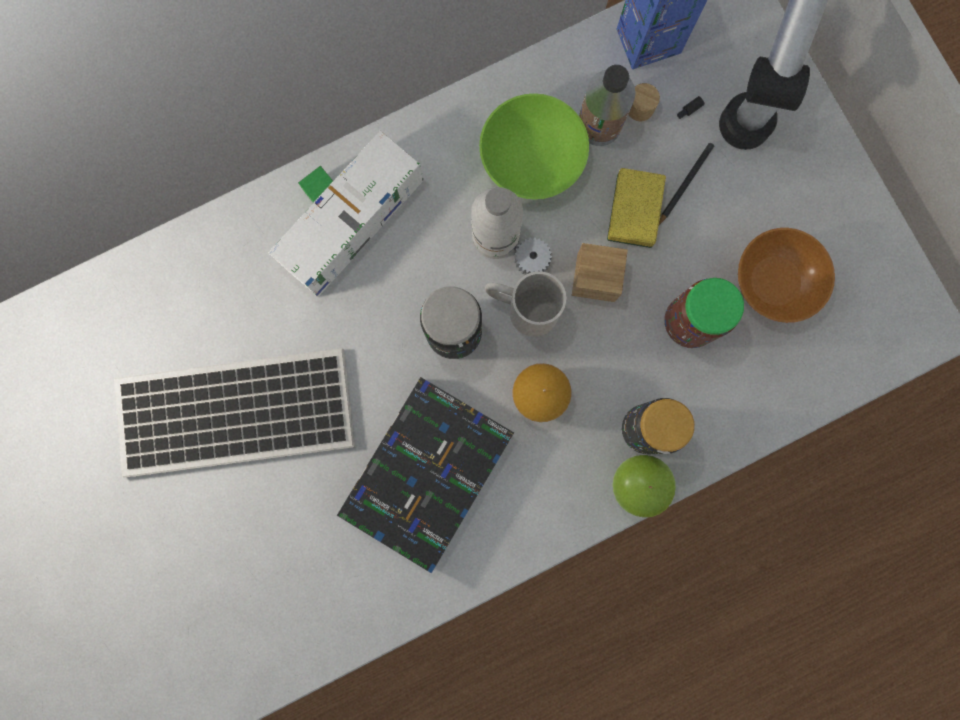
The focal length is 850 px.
> Let me know the depth of the cylinder located at (644, 102).
44.5 inches
> Estimate the distance between the camera and the bowl located at (534, 146).
45.5 inches
> If I'm looking through this camera, how far away is the gear located at (533, 250)?
44.1 inches
> Guess how far point (762, 179) is from the lens.
45.4 inches
> How far into the scene is point (438, 76), counting from the camera?
68.1 inches
> Tell me the distance from the viewpoint to point (842, 105).
48.6 inches
> Checking: how far is point (621, 61) from my camera right now?
46.2 inches
